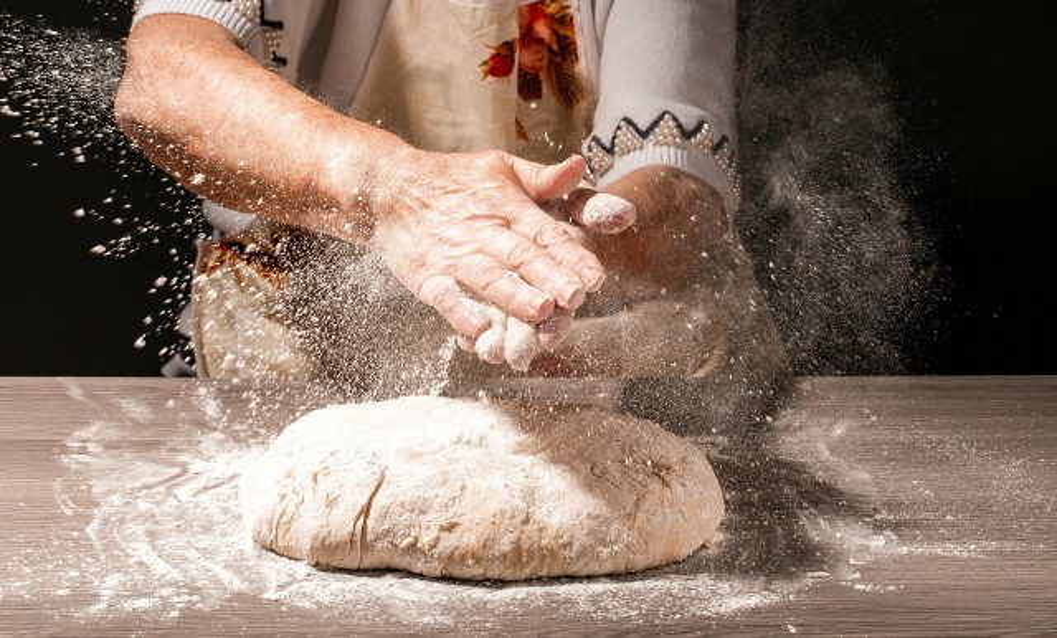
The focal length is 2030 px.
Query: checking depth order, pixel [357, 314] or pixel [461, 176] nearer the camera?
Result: Pixel [461, 176].
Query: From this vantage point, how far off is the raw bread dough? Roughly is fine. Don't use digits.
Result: Four feet.
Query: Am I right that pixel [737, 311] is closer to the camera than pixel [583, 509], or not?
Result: No.
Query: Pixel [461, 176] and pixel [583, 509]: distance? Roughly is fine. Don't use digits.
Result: One foot.
